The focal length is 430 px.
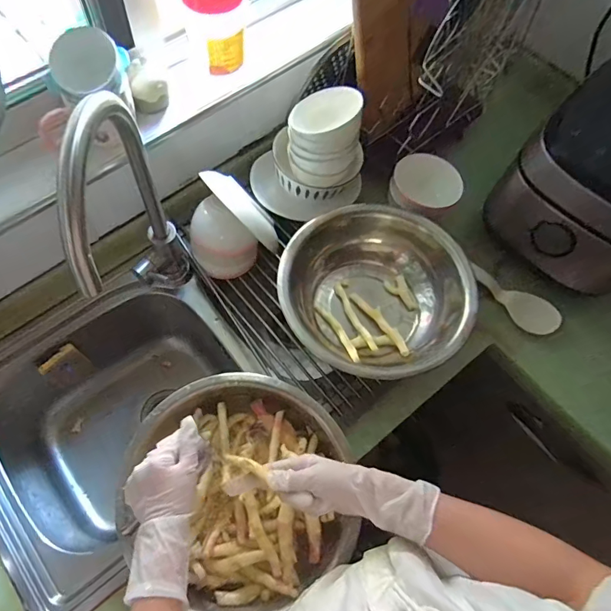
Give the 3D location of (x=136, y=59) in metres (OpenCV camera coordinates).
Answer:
(-0.249, -0.354, 0.626)

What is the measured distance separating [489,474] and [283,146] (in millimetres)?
698

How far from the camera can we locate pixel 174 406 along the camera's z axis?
550 millimetres

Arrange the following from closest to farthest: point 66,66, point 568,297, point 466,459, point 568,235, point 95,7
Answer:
point 66,66 → point 95,7 → point 568,235 → point 568,297 → point 466,459

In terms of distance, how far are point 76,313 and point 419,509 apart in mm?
615

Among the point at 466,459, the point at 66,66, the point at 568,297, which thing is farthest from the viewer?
the point at 466,459

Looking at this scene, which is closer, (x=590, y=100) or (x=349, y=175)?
(x=349, y=175)

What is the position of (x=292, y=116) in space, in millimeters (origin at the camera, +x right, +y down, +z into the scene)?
(-26, -297, 711)

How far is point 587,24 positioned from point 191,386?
3.109ft

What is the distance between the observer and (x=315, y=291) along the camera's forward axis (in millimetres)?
740

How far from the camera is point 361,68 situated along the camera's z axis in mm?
727

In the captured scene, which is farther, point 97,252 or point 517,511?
point 517,511

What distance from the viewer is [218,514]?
1.726 ft

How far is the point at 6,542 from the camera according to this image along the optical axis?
1.694 feet

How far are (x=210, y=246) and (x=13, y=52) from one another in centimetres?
57.2

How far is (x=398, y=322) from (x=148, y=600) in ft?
1.777

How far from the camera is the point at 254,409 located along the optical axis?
0.597 meters

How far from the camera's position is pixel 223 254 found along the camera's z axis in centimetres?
70.2

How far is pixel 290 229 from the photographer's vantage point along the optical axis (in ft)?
2.552

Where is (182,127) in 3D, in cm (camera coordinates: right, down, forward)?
(-20.4, -28.6, 69.9)

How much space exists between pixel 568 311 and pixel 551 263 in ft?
0.289

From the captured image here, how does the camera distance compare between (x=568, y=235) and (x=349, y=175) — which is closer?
(x=568, y=235)

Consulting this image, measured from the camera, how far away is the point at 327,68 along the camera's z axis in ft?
2.399
